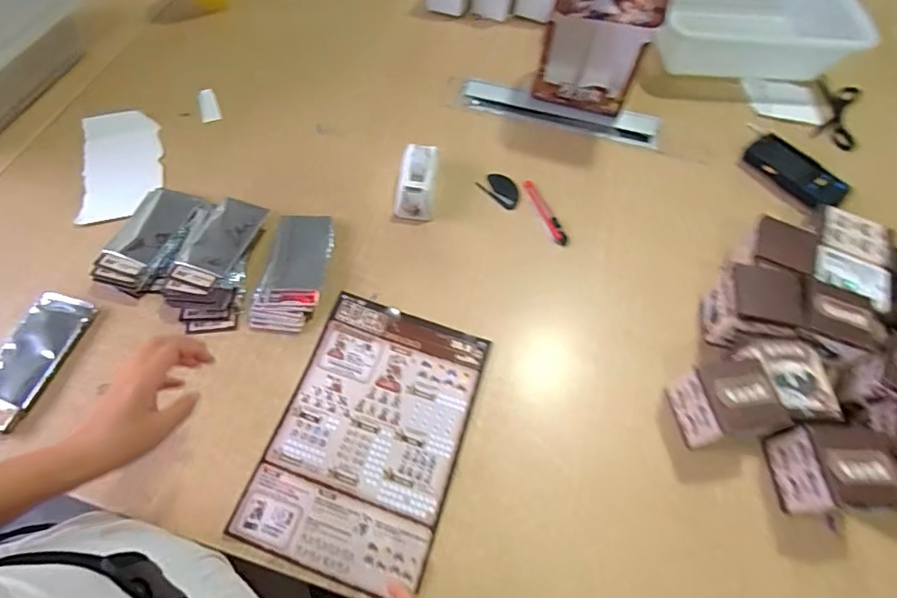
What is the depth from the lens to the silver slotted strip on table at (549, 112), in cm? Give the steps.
Edges: (462, 92), (658, 133)
Actual size across the line of sight ≈ 34.3 cm
Size in pixels = √((658 − 462)² + (133 − 92)²) = 200 px
Focal length ≈ 500 px
Distance = focal length × actual size ÷ size in pixels = 500 × 34.3 ÷ 200 = 85.8 cm
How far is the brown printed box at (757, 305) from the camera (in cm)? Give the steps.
Edges: (699, 305), (804, 305)
Actual size across the line of sight ≈ 12.9 cm
Size in pixels = 804 − 699 = 105 px
Distance = focal length × actual size ÷ size in pixels = 500 × 12.9 ÷ 105 = 61.4 cm
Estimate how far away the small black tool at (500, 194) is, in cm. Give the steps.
Edges: (485, 176), (518, 203)
Actual size across the line of sight ≈ 6.5 cm
Size in pixels = √((518 − 485)² + (203 − 176)²) = 43 px
Distance = focal length × actual size ÷ size in pixels = 500 × 6.5 ÷ 43 = 75.6 cm
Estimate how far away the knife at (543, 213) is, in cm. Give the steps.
Edges: (526, 180), (565, 246)
Actual size across the line of sight ≈ 11.5 cm
Size in pixels = √((565 − 526)² + (246 − 180)²) = 77 px
Distance = focal length × actual size ÷ size in pixels = 500 × 11.5 ÷ 77 = 74.7 cm
